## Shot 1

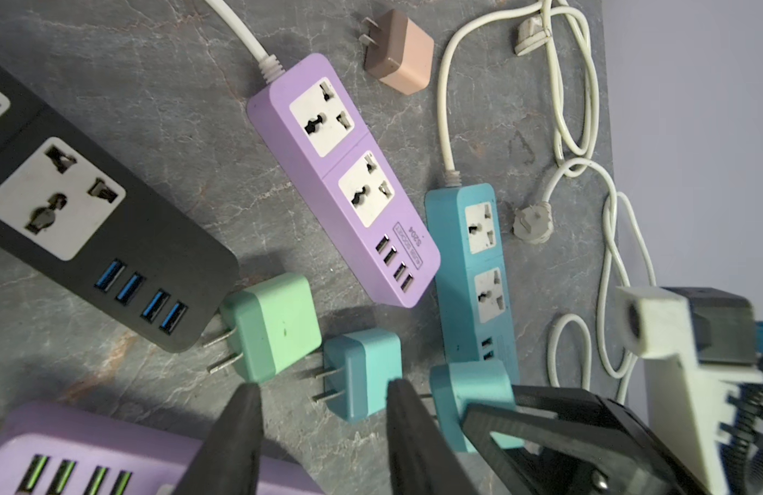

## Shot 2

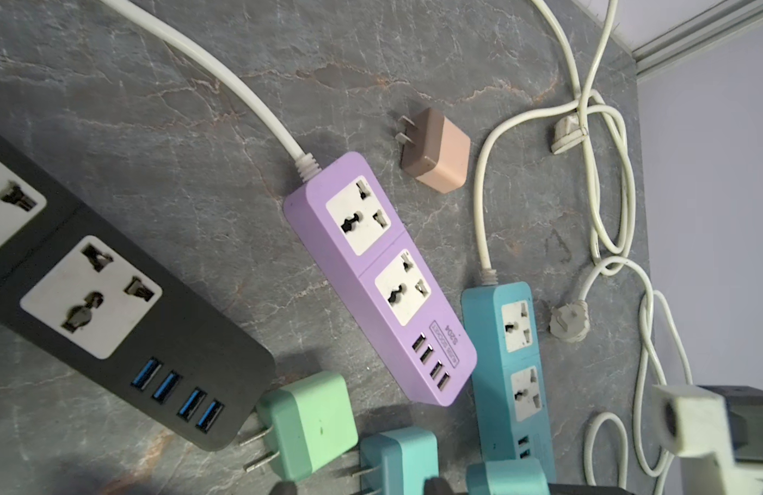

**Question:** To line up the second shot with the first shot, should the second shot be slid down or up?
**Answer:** Up

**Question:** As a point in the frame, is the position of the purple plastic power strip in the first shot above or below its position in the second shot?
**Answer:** Above

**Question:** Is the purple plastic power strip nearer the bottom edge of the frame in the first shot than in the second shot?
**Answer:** No

